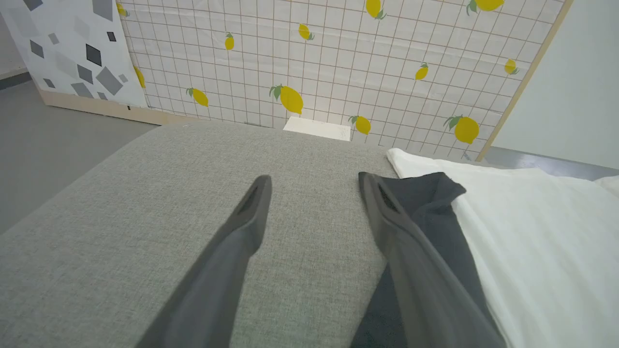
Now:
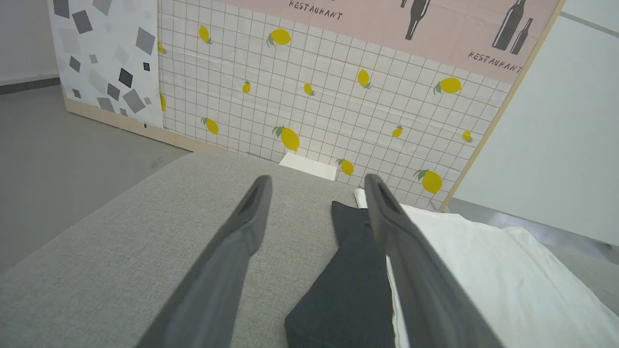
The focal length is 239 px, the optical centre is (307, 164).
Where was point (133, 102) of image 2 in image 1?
[108, 83]
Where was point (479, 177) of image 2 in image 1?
[520, 118]
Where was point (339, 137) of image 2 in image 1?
[350, 88]
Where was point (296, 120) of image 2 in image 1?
[295, 75]
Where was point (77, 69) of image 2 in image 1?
[41, 55]
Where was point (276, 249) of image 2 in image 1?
[276, 269]
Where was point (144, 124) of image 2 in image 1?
[127, 107]
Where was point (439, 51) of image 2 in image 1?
out of view
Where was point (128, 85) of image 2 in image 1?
[98, 63]
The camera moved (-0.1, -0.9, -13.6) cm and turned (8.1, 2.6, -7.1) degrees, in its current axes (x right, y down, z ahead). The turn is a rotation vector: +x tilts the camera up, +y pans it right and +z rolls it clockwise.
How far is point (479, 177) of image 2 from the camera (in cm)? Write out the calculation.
Same point in image 1: (520, 118)
Lens distortion: too large to triangulate
Depth ≈ 107.6 cm
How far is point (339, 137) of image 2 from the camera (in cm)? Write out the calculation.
Same point in image 1: (350, 88)
Lens distortion: small
Without the rotation = (350, 88) rotated by (-8.1, -2.6, 7.1) degrees = (344, 129)
Shift in y = 129 - 137 = -8 px, too small to triangulate
Depth ≈ 93.6 cm
